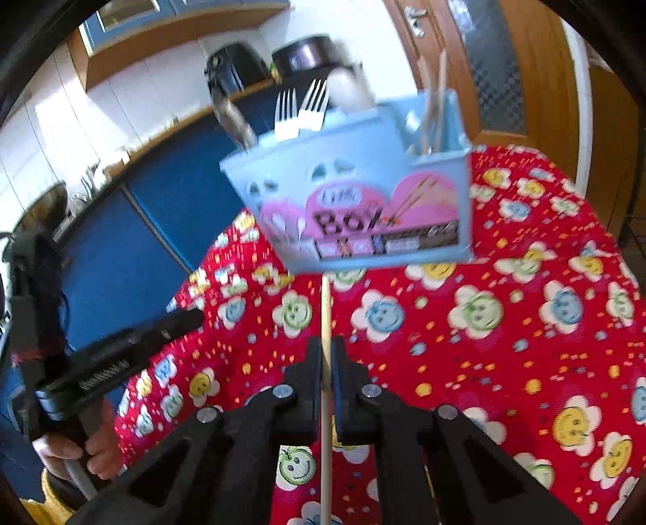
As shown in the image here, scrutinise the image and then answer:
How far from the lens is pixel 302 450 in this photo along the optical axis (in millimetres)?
134

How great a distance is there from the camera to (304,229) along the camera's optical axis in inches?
7.97

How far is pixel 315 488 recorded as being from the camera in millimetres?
112

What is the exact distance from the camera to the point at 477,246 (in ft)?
0.664

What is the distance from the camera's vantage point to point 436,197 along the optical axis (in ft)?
0.502

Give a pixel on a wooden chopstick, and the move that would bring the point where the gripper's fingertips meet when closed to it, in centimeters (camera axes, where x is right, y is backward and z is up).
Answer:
(325, 307), offset (0.0, -0.6, 2.2)

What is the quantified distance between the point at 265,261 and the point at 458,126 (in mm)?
263

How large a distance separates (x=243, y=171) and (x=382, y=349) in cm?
17.2

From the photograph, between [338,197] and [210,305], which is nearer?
[338,197]

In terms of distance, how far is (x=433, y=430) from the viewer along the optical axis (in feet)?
0.200

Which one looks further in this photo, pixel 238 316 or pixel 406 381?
pixel 238 316

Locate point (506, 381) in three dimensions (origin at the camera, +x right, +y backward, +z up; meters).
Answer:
(0.113, -0.112, -0.062)

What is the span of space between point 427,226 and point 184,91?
1.282 m

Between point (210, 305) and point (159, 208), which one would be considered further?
point (159, 208)

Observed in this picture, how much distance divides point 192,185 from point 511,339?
0.692m

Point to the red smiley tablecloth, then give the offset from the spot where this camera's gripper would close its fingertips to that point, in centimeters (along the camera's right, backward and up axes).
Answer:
(525, 323), offset (13.8, 0.2, 0.7)

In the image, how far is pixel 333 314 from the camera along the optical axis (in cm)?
19.7

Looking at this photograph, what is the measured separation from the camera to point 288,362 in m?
0.188

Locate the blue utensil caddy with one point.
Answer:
(355, 206)

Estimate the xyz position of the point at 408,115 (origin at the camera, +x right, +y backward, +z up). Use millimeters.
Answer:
(69, -160, 134)
